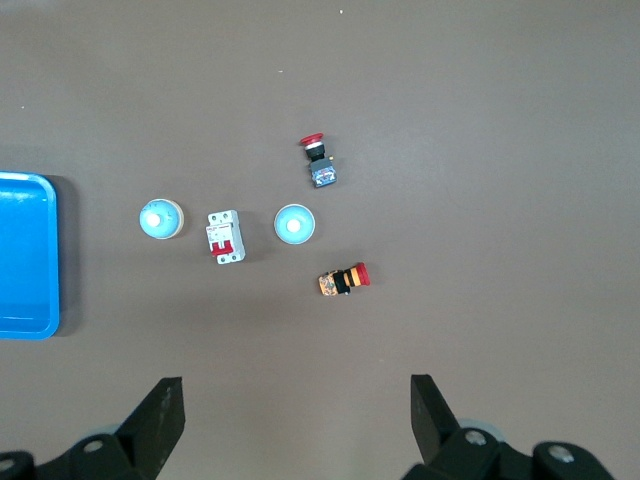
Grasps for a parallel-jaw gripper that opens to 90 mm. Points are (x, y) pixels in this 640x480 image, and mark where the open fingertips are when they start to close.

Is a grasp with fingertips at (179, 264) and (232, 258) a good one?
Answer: No

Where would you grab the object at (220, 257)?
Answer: [[202, 243], [250, 232]]

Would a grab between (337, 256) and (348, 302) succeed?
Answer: Yes

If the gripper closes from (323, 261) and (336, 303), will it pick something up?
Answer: Yes

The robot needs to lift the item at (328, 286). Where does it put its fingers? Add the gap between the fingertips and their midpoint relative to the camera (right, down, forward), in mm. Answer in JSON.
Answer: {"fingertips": [[337, 262], [349, 295]], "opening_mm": 58, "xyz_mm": [34, 61, 627]}

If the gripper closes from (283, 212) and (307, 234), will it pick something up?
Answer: No

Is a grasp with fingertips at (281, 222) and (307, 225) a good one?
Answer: No

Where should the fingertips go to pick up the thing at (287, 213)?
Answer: [[275, 207], [314, 240]]

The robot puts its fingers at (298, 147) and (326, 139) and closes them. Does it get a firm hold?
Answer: Yes

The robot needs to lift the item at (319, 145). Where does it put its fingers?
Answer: [[302, 166], [335, 155]]

